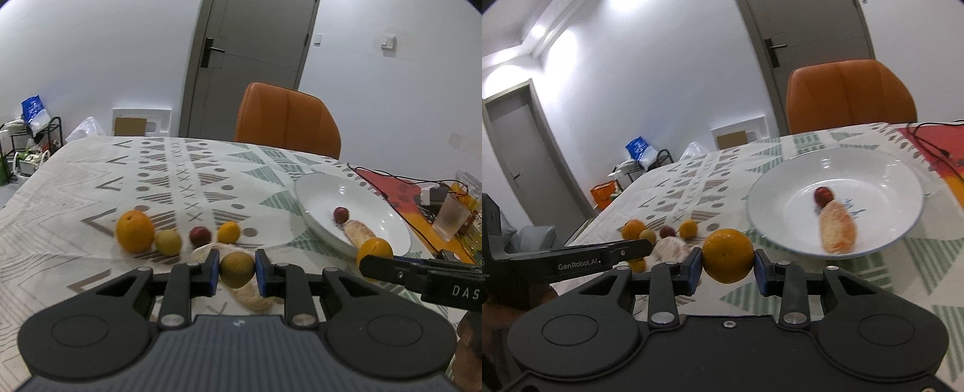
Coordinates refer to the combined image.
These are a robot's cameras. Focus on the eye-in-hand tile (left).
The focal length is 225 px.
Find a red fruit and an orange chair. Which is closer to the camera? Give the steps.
Red fruit: pixel (200, 235), depth ≈ 22.4 cm
Orange chair: pixel (288, 117), depth ≈ 81.8 cm
Compare the depths: 22.4 < 81.8
Closer: red fruit
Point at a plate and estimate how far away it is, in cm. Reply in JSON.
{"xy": [312, 189], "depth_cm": 35.1}
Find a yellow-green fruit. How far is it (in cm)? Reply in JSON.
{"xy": [169, 243], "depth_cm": 20.7}
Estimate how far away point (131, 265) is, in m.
0.191
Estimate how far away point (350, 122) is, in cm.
115.2
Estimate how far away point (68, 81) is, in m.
1.131
